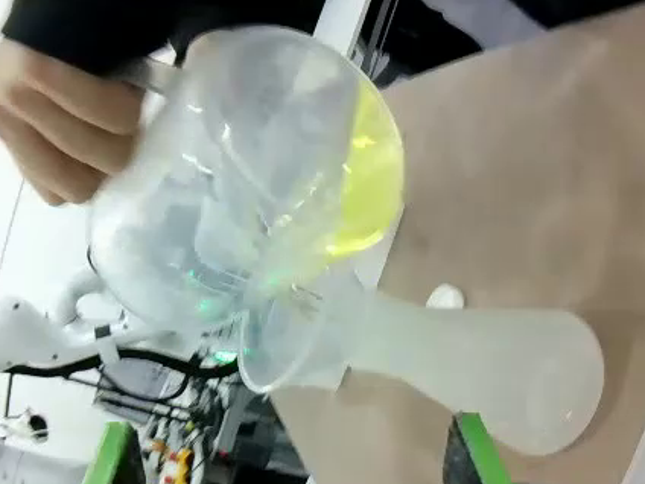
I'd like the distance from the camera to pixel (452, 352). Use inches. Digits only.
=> 11.9
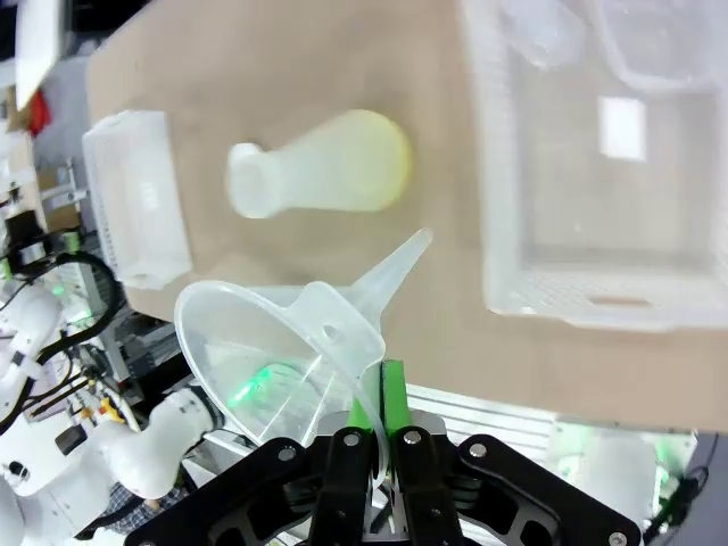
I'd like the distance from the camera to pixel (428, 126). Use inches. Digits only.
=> 14.6
